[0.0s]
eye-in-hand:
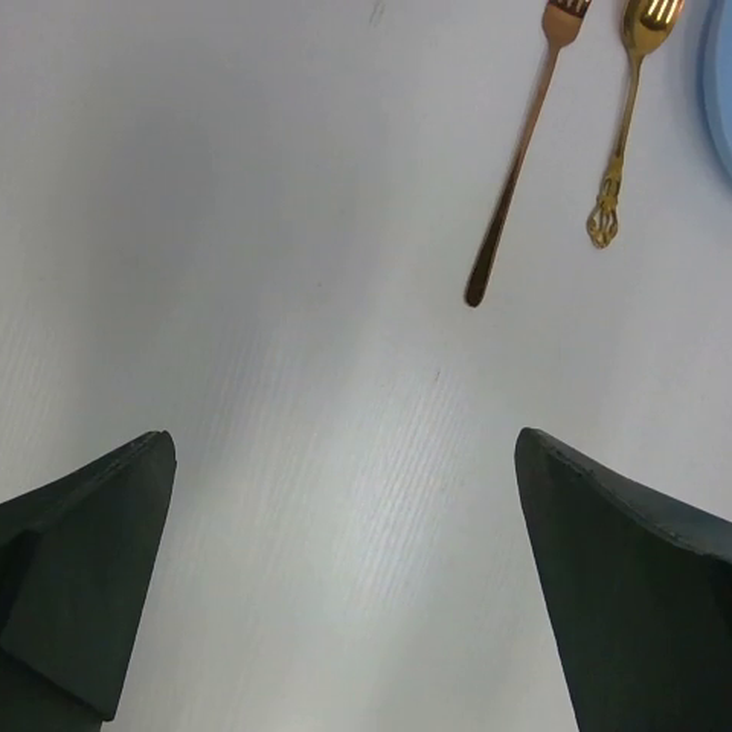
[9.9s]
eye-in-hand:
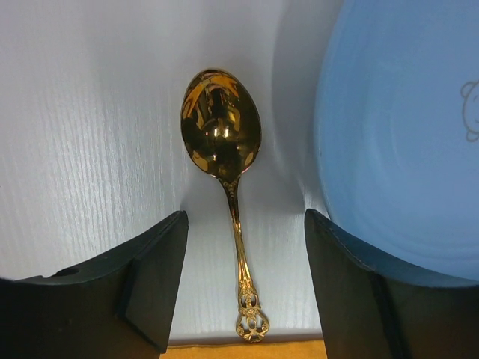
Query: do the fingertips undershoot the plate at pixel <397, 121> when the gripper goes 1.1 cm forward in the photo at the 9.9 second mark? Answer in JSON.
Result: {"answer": true}
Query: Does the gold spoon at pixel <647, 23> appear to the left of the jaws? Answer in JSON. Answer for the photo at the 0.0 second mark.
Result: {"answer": false}
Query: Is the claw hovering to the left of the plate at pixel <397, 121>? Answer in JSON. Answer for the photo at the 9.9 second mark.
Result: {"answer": true}
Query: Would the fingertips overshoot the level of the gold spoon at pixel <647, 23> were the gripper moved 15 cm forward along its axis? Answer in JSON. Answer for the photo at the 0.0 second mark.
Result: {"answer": false}
